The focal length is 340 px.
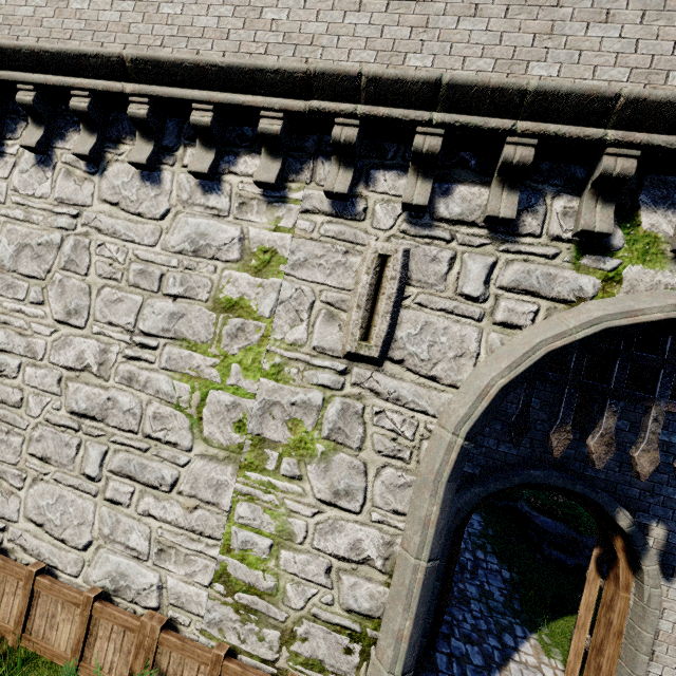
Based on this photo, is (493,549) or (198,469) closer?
(198,469)

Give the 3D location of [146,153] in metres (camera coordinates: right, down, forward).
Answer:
(-2.76, -2.65, 4.86)

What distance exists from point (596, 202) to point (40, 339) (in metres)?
7.83

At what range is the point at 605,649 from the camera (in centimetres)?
595

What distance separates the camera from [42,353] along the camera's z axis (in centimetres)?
526

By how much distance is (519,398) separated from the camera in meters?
4.59

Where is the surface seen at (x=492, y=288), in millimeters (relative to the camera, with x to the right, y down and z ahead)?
(1862, -591, 4066)

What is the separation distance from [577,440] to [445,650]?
4.75 metres

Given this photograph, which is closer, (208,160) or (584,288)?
(584,288)

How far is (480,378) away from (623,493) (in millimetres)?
4542

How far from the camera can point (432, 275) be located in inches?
165

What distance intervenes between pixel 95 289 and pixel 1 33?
4.03 m

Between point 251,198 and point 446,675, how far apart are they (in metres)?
8.63

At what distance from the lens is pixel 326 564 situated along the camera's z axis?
4289mm

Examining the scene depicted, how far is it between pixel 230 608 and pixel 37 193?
22.5ft

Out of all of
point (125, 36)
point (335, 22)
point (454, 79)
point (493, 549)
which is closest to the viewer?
point (454, 79)

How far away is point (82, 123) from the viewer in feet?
16.7

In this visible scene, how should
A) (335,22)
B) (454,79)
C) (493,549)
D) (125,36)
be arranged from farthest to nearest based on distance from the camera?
(493,549), (125,36), (335,22), (454,79)

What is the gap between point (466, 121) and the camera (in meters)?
3.78

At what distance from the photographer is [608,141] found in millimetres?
3525

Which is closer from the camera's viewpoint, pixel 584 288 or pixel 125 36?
pixel 584 288

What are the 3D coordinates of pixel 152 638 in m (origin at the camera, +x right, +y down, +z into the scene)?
(-2.44, 3.96, 4.45)

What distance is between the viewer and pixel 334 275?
443 centimetres
